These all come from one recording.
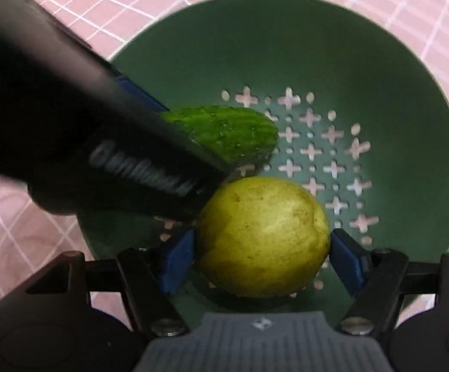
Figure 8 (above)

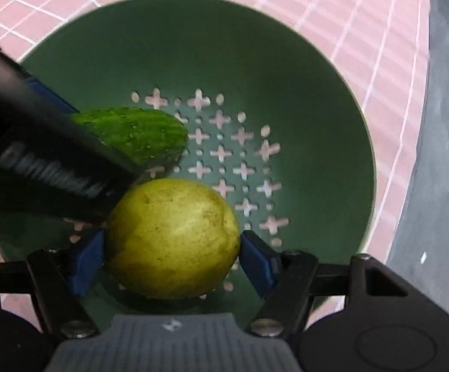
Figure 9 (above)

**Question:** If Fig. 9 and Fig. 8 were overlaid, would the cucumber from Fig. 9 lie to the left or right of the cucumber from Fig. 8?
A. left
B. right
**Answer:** A. left

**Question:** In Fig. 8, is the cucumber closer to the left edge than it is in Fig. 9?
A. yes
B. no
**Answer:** B. no

